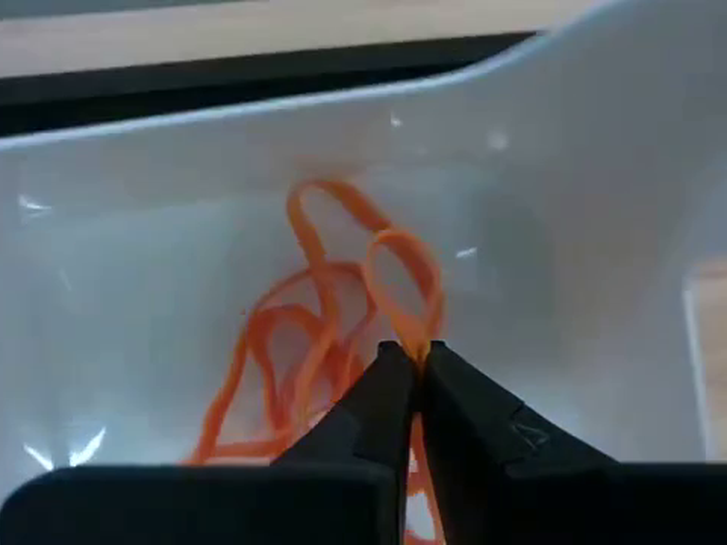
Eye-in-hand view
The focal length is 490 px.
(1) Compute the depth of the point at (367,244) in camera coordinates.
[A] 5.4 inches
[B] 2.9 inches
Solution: A
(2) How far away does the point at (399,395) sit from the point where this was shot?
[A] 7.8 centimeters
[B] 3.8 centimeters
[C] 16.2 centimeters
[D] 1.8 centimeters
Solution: A
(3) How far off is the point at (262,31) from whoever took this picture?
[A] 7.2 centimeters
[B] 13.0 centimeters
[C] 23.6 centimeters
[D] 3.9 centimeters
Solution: B
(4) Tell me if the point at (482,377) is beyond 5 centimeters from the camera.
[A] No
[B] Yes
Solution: B
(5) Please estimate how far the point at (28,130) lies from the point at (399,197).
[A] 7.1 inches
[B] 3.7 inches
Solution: B
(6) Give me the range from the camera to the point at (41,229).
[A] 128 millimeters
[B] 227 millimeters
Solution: A
